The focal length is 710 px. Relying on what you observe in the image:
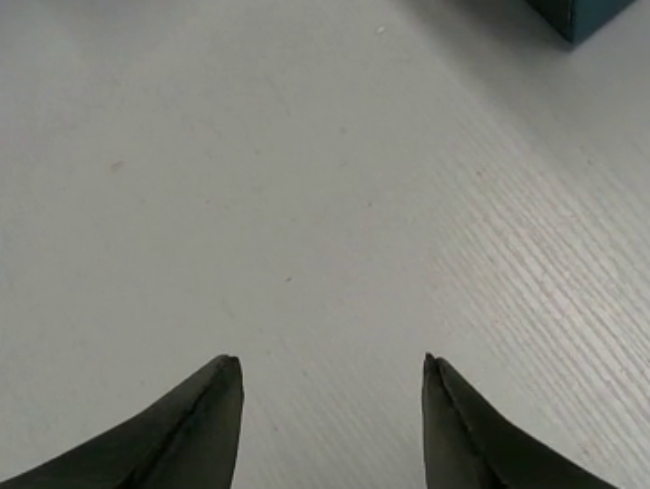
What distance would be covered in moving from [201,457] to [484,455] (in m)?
0.05

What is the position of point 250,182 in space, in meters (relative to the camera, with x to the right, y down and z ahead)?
(-0.036, -0.030, 0.353)

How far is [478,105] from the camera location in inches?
12.97

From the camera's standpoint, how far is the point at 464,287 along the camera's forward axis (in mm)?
308

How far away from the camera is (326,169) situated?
0.34 metres

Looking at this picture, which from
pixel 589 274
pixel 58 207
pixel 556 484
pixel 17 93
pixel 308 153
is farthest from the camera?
pixel 17 93

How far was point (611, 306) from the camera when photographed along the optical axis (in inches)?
11.31

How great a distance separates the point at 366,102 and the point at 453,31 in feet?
0.17

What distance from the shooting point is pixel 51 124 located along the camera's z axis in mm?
400

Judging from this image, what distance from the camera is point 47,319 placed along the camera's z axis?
1.201 feet

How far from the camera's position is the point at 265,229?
0.34 metres

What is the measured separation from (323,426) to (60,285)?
159 millimetres

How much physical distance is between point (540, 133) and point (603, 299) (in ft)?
0.26

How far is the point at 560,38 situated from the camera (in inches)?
12.86

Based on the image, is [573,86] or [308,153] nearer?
[573,86]

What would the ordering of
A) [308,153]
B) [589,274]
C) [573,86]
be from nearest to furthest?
[589,274]
[573,86]
[308,153]

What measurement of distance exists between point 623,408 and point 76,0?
361mm

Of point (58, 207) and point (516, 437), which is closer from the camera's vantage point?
point (516, 437)

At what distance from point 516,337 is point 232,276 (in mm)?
136

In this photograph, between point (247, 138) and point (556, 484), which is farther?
point (247, 138)

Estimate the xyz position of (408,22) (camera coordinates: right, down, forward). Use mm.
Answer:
(41, -108, 353)

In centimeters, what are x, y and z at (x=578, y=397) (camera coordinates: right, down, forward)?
(10.4, 6.2, 28.1)

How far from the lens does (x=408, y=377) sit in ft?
1.00
